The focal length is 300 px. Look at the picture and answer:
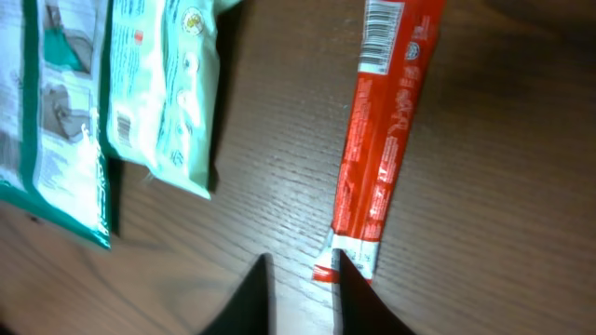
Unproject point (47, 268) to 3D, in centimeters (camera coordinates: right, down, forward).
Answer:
(-22.8, 9.4, 27.6)

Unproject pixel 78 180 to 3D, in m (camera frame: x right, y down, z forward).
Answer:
(-0.149, 0.010, 0.206)

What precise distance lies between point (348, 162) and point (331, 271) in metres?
0.08

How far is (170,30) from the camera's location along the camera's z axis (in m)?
0.15

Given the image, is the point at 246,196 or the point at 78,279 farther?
the point at 78,279

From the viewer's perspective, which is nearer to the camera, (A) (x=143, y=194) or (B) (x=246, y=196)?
(B) (x=246, y=196)

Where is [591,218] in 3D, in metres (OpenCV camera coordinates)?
(0.131, 0.023, 0.133)

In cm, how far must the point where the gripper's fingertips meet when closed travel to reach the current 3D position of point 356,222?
7.3

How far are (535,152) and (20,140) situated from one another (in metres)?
0.33

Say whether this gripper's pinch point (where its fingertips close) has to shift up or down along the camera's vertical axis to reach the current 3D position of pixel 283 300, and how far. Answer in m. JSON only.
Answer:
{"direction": "down", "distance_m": 0.052}

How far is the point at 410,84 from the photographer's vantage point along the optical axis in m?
0.14

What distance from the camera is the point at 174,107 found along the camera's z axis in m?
0.17

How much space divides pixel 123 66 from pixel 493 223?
0.22 m

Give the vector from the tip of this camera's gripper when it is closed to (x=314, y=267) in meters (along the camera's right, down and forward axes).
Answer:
(0.012, 0.026, 0.086)

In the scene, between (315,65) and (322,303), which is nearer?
(315,65)

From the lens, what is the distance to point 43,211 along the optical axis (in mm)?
240

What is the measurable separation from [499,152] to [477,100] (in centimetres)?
2.6

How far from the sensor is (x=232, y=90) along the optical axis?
0.583ft

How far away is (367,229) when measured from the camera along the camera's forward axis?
0.16 metres

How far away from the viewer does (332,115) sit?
0.530ft

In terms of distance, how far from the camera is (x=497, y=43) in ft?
0.43

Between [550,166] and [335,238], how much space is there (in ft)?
0.35

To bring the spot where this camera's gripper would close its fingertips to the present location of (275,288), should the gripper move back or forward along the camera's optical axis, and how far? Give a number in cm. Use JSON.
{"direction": "back", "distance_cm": 2.3}

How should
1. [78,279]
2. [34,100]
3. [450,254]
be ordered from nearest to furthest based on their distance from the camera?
[450,254], [34,100], [78,279]

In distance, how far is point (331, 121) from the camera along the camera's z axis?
0.533ft

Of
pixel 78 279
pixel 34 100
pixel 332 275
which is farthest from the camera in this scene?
pixel 78 279

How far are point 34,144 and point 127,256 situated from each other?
106mm
